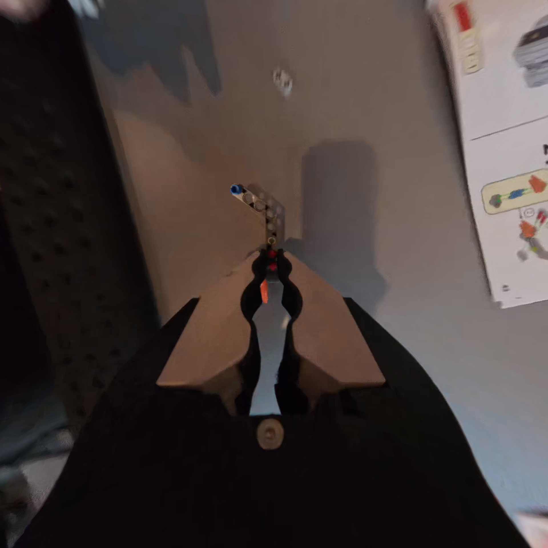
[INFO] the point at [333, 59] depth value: 15 cm
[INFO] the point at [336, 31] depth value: 14 cm
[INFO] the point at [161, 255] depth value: 18 cm
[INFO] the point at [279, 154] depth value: 16 cm
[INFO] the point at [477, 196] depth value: 14 cm
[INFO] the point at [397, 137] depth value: 14 cm
